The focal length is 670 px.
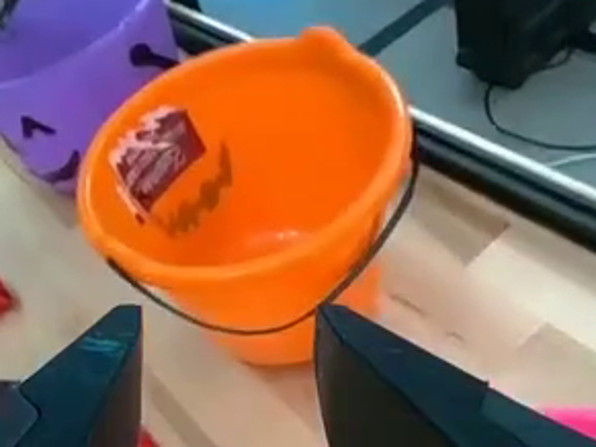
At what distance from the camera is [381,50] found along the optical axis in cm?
197.1

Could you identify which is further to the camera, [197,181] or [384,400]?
[197,181]

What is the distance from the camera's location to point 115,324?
9.3 cm

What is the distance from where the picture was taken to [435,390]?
3.12 inches

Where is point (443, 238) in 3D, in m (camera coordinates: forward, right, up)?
(0.434, 0.087, -0.010)

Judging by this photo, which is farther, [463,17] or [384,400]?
[463,17]

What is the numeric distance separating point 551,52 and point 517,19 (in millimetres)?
209

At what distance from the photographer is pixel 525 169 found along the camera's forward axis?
436 mm

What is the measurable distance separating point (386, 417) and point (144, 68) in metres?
0.42

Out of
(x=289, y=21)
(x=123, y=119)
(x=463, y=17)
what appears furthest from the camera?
(x=289, y=21)

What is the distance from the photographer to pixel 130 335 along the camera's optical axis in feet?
0.29

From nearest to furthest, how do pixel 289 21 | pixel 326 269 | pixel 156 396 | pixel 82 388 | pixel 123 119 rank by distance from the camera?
pixel 82 388
pixel 326 269
pixel 123 119
pixel 156 396
pixel 289 21

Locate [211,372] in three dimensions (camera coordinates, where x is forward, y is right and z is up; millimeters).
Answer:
(403, -53, -90)

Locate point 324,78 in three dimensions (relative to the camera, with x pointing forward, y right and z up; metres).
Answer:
(0.371, 0.013, 0.078)

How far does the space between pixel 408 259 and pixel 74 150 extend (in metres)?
0.25

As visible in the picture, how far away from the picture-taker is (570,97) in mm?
1697

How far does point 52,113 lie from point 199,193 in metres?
0.12

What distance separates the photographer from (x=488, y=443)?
2.68 inches

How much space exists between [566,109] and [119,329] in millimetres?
1727

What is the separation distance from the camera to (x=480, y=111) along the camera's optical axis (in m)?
1.73

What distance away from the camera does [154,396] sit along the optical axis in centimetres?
39.9

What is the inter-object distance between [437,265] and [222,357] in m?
0.14
